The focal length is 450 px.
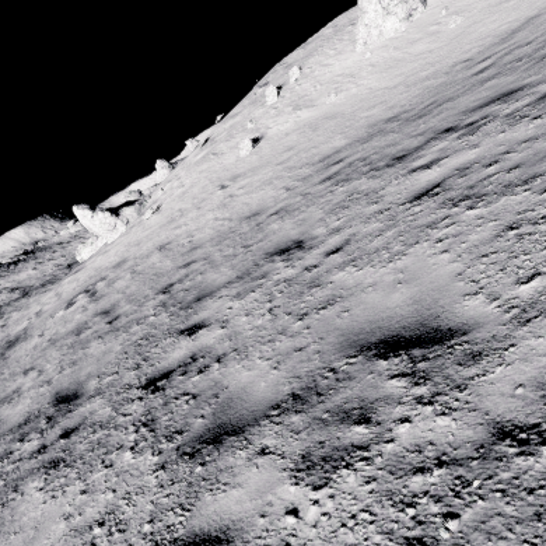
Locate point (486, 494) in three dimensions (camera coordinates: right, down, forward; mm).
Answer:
(962, 999, 1816)

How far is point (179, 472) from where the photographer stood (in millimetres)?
3501

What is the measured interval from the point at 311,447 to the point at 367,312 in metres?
1.51

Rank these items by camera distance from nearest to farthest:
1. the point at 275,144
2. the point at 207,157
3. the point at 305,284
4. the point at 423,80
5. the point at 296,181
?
the point at 305,284 → the point at 296,181 → the point at 423,80 → the point at 275,144 → the point at 207,157

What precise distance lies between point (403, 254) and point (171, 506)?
10.3ft

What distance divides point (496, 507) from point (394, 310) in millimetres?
2095

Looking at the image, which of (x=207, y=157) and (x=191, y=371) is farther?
(x=207, y=157)

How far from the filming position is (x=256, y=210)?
11.3 m

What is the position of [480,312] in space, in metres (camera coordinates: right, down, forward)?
(1.45, 0.28, 2.95)

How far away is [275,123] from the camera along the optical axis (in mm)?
18070

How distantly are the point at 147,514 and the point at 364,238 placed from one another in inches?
153

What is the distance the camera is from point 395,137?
9.18 meters

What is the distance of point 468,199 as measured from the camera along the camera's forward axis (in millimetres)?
4717

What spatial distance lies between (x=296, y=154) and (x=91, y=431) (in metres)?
9.96

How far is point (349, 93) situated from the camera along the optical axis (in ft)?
52.0

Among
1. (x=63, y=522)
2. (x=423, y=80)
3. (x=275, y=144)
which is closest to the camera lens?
(x=63, y=522)

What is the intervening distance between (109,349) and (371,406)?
6.26 meters

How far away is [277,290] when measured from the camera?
19.5ft

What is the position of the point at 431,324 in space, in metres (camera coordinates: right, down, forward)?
(1.19, 0.38, 3.20)

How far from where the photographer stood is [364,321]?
3868mm

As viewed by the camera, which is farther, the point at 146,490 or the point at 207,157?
the point at 207,157

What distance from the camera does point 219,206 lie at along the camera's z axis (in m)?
13.5
